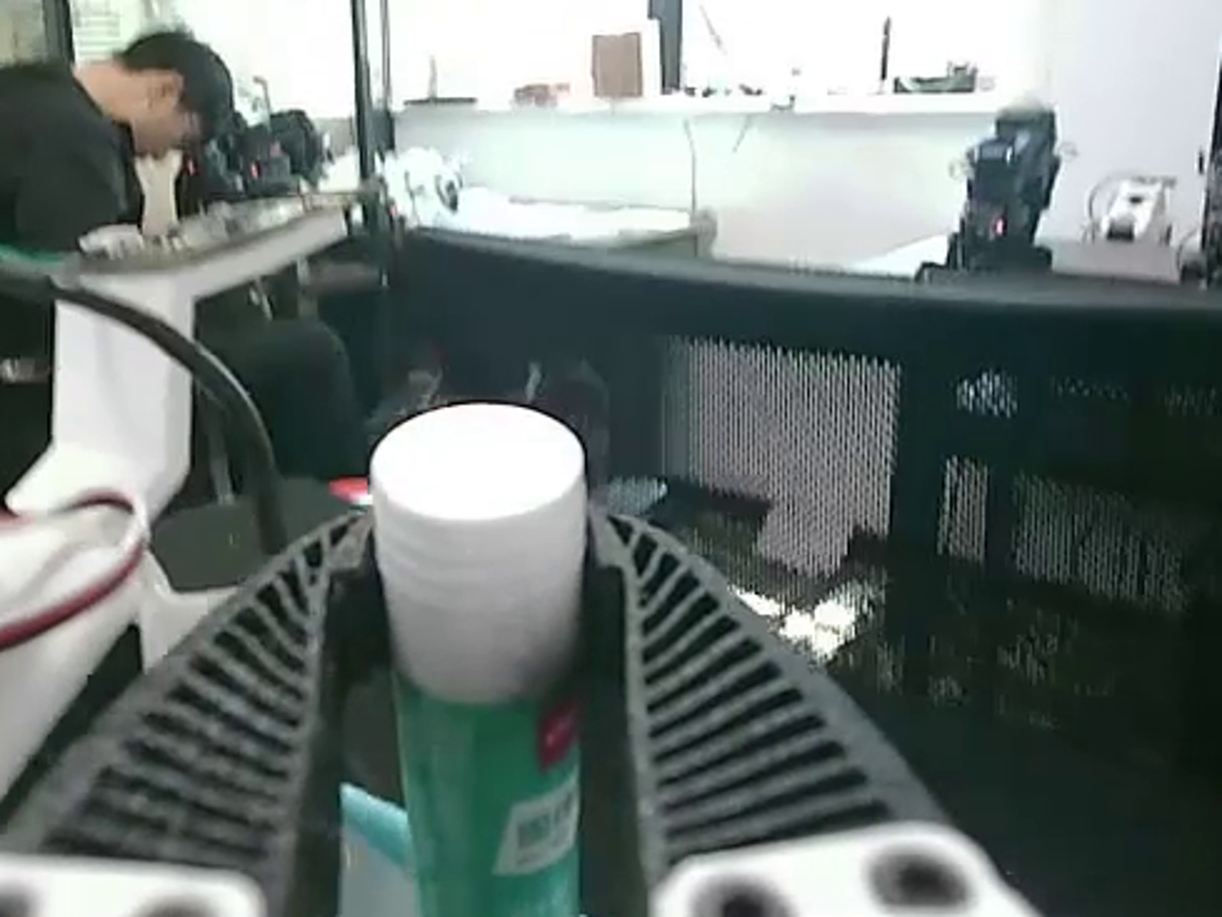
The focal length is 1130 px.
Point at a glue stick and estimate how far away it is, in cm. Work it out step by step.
Position in the image: (521, 528)
Opposite edges: (396, 679), (571, 679)
Apparent size = 571 - 396 = 175 px
Actual size: about 1.8 cm
Depth = focal length * actual size / apparent size = 1130 * 1.8 / 175 = 11.6 cm
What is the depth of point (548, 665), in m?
0.12
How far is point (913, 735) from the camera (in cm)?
46.1
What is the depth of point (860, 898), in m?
0.07
